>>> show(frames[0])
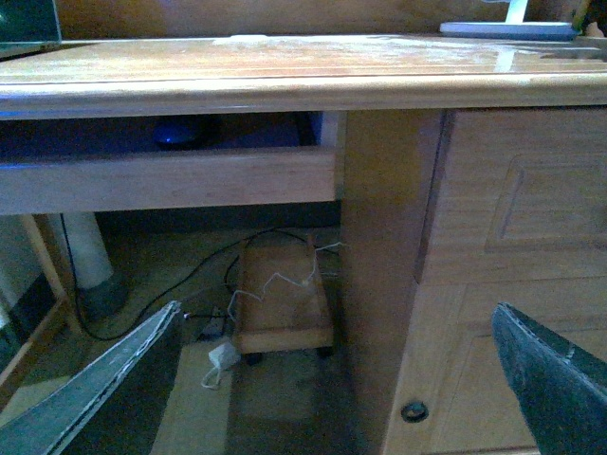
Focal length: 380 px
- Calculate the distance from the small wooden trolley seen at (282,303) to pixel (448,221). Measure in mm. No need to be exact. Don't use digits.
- six hundred forty-six millimetres
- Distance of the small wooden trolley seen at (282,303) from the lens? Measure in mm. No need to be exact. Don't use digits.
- nine hundred sixty-four millimetres
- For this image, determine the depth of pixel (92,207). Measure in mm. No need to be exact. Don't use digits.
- three hundred thirty-five millimetres
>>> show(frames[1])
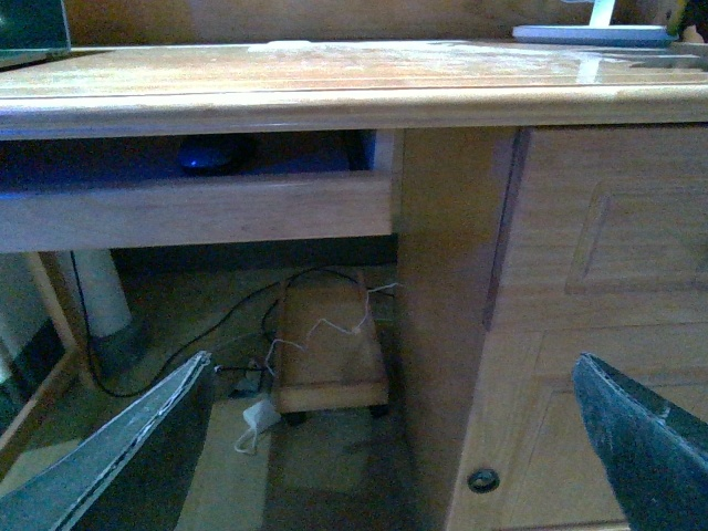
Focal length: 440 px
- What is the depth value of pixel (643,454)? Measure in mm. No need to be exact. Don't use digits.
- eighty millimetres
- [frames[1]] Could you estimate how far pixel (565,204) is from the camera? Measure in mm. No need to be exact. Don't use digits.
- three hundred fifty-five millimetres
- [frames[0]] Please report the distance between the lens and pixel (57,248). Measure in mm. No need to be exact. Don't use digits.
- nine hundred seventy-three millimetres
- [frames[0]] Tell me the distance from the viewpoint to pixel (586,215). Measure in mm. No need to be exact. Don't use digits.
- three hundred eighty-six millimetres
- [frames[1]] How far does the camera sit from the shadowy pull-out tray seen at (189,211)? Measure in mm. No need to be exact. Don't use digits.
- three hundred thirty-two millimetres
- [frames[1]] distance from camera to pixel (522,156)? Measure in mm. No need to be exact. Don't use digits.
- three hundred thirty-five millimetres
